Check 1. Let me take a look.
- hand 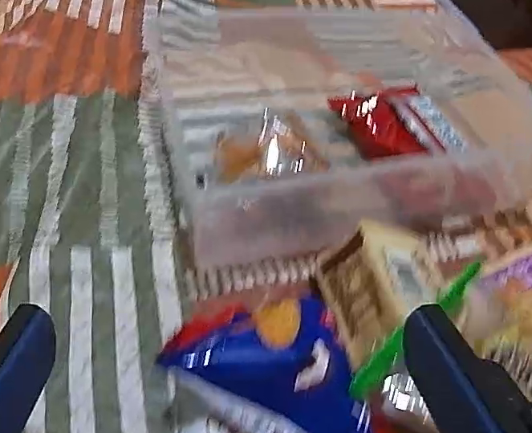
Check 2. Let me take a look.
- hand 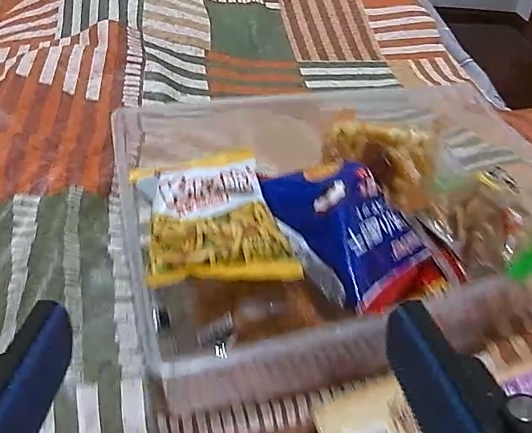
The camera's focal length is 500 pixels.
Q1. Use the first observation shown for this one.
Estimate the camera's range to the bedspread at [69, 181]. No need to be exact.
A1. roughly 286 mm

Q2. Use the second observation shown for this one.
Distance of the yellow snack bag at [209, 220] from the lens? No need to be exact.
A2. roughly 220 mm

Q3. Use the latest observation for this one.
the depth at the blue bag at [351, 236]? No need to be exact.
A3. roughly 219 mm

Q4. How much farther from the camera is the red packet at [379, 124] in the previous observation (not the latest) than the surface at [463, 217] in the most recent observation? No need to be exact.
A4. 71 mm

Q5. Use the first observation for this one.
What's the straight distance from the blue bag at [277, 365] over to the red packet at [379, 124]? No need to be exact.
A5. roughly 207 mm

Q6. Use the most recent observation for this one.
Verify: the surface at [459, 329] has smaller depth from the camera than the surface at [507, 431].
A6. no

